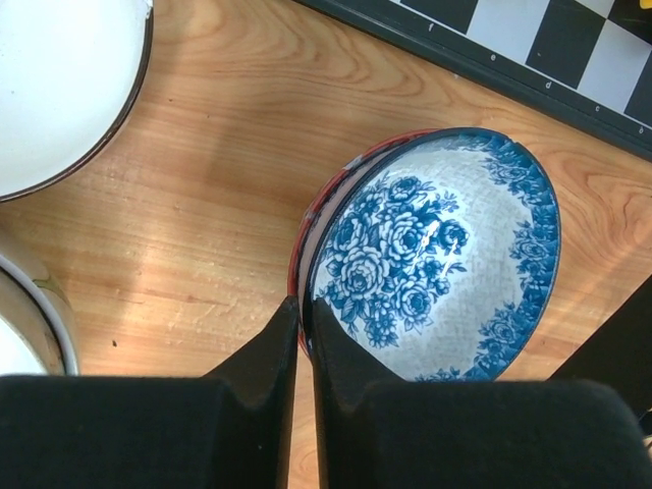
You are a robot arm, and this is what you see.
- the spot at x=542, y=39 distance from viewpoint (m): 0.214
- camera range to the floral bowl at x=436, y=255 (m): 0.195
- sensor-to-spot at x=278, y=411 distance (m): 0.069
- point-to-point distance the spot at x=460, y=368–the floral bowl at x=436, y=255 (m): 0.052
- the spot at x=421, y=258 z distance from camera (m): 0.193
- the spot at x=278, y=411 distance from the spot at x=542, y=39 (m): 0.221
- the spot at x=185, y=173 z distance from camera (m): 0.197
